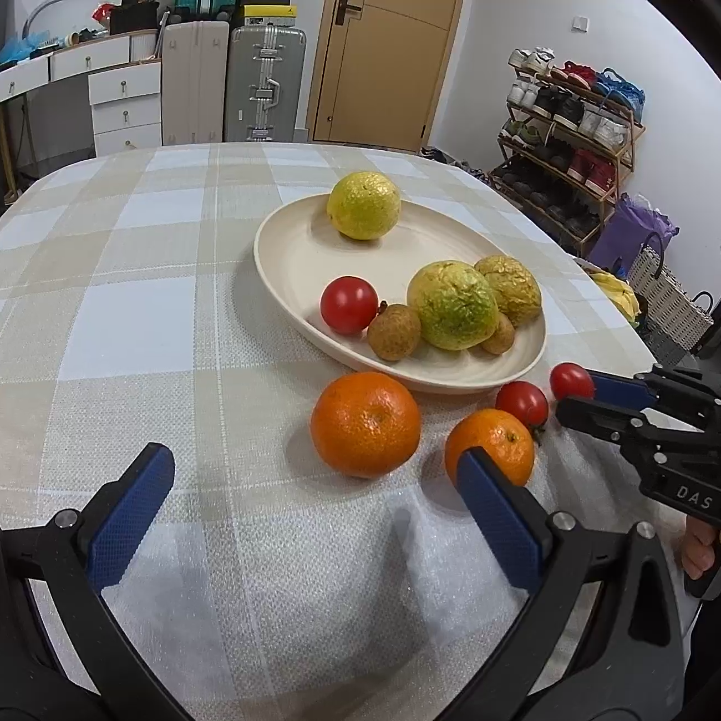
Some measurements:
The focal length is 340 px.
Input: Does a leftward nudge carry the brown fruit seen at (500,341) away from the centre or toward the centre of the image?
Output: Toward the centre.
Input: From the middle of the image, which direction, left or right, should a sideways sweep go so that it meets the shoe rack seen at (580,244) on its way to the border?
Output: Right.
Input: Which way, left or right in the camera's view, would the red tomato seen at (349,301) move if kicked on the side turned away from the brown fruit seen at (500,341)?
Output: Right.
